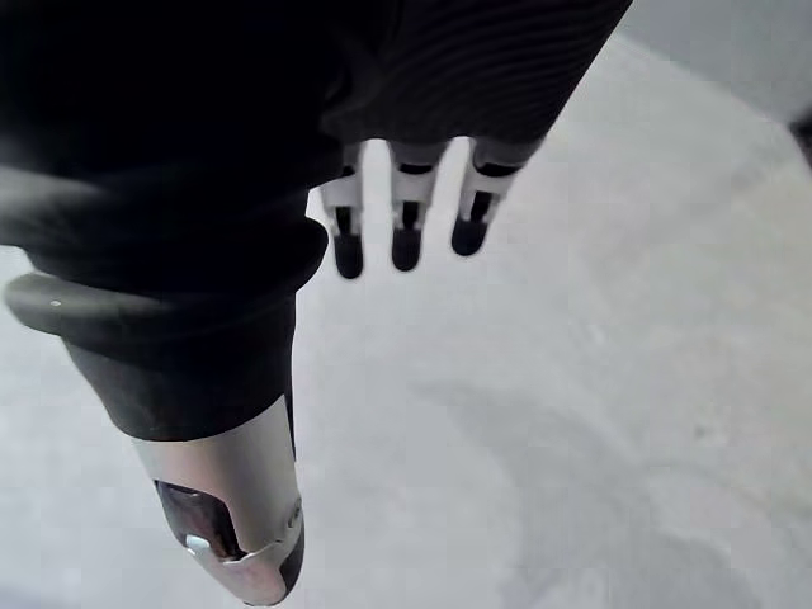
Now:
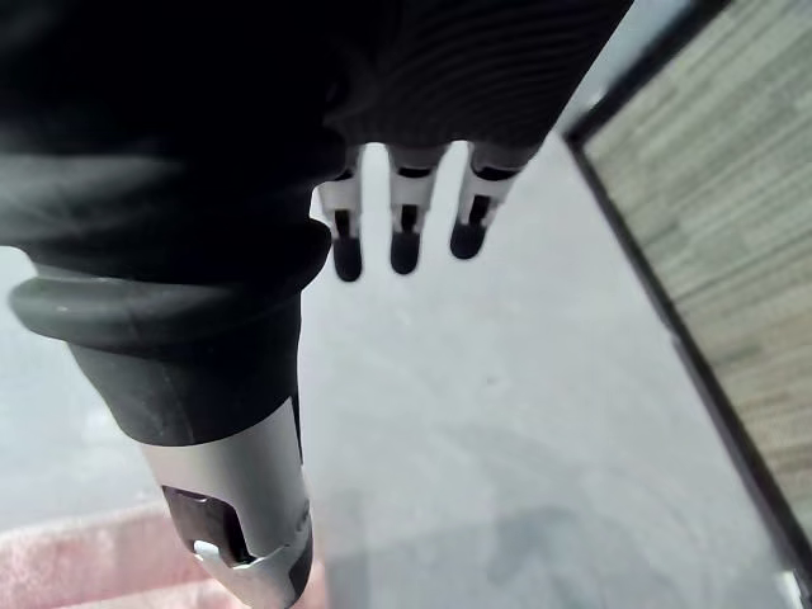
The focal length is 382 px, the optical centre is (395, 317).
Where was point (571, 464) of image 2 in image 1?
[761, 566]
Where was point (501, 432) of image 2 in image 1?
[677, 510]
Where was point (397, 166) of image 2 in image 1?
on the gripper
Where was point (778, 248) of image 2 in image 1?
out of view
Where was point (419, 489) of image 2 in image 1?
[571, 568]
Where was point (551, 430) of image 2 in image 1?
[739, 517]
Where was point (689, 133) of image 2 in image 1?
out of view
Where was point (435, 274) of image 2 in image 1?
[603, 293]
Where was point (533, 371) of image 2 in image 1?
[721, 433]
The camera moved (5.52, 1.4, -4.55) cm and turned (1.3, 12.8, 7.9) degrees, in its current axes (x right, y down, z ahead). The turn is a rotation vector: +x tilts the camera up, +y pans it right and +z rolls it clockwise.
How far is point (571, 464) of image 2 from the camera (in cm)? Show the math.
In image 1: (761, 566)
Lens distortion: too large to triangulate
Depth by eye: about 37.0 cm
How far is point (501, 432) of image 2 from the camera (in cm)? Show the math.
In image 1: (677, 510)
Lens distortion: small
Without the rotation = (677, 510) rotated by (-1.3, -12.8, -7.9) degrees = (585, 465)
Parallax in x = 585 - 501 = 84 px
Pixels from centre = 585 - 395 = 190 px
Depth = (focal length * move right - pixels from centre * move ahead) / parallax = (382 * 5.52 - 190 * (-4.55)) / 84 = (2108.64 - (-864.5)) / 84 = 2973.14 / 84 = 35.4 cm
